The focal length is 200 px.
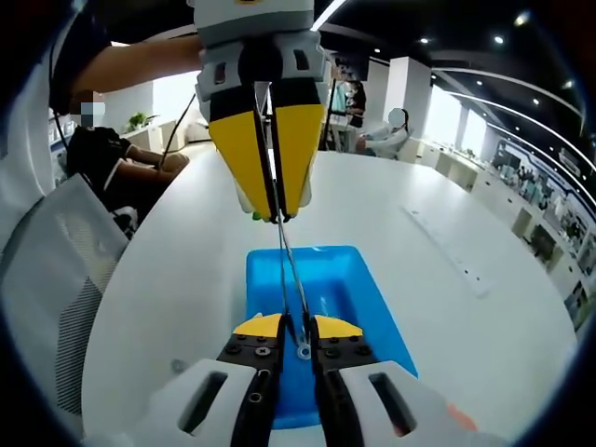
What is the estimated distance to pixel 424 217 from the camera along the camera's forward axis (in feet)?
1.342

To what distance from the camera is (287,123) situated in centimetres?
7.3

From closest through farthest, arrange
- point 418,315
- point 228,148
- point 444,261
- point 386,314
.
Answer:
point 228,148 → point 386,314 → point 418,315 → point 444,261

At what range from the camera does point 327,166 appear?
619 mm

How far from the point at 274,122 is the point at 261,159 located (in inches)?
0.71

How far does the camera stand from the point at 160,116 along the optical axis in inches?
114.69

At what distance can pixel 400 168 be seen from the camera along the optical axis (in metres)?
0.757

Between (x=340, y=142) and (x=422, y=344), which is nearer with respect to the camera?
(x=422, y=344)

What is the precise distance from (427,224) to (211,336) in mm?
457

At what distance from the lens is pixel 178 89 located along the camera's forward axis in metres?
2.842

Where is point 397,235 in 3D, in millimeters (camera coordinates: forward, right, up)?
(339, 183, -15)

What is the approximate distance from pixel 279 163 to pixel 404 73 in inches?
180.36

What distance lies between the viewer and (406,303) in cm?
21.7

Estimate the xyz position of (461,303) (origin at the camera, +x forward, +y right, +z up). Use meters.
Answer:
(0.209, 0.248, -0.116)

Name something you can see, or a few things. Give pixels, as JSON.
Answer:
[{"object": "tweezers", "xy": [290, 262]}]

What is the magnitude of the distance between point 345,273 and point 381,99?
4719mm

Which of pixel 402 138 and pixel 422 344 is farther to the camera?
pixel 402 138

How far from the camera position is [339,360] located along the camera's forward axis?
62 millimetres
